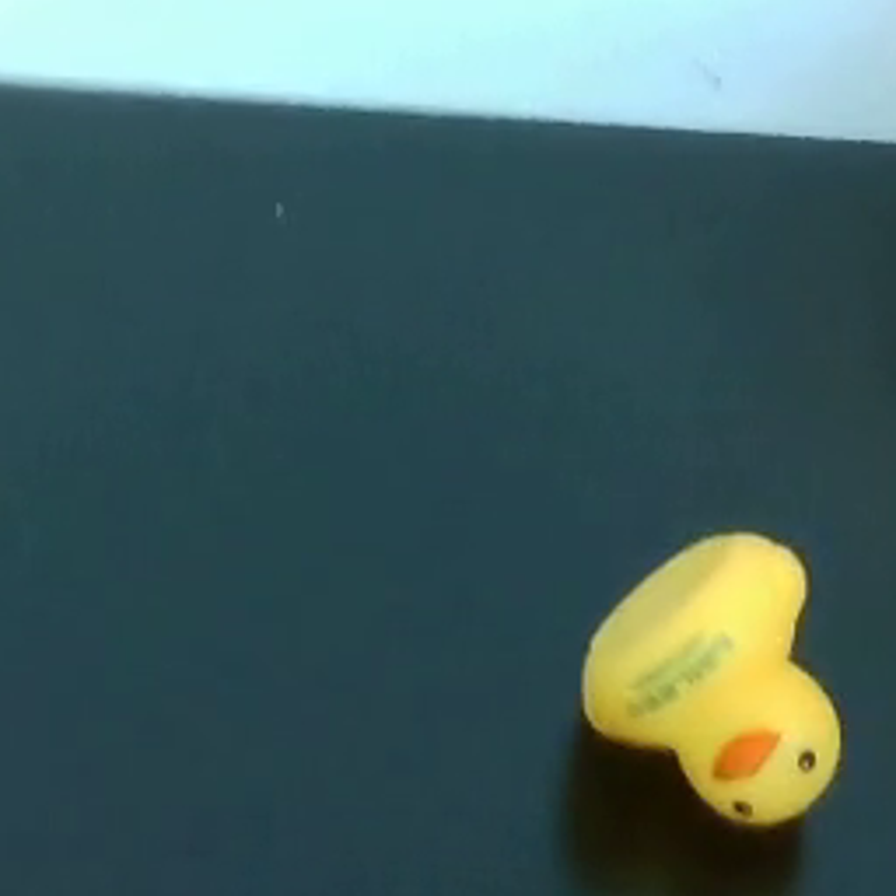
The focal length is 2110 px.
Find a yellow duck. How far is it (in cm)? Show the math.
Position in the image: (691, 677)
Edge pixels: (628, 597), (837, 738)
Size in the image = sqrt((837 - 628)**2 + (738 - 597)**2) = 252 px
Real size ~ 4.8 cm
Distance from the camera = focal length * real size / size in the image = 2110 * 4.8 / 252 = 40.2 cm
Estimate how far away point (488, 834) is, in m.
0.389
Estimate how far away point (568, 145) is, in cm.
58.1
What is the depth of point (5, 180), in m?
0.528
